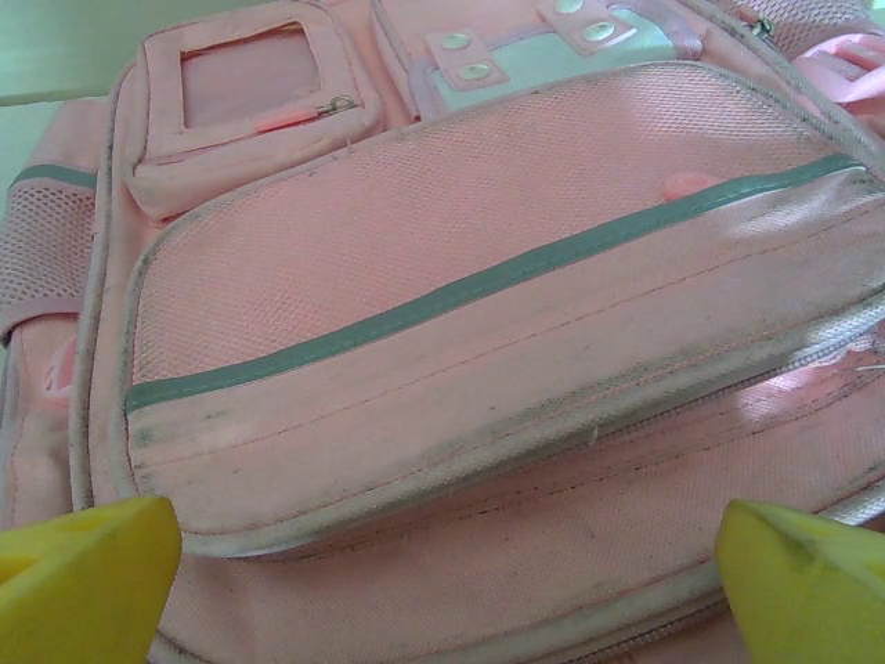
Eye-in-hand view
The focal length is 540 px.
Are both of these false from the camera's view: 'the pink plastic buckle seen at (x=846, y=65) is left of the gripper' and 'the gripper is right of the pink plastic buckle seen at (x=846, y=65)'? yes
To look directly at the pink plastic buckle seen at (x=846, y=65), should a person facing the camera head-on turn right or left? left
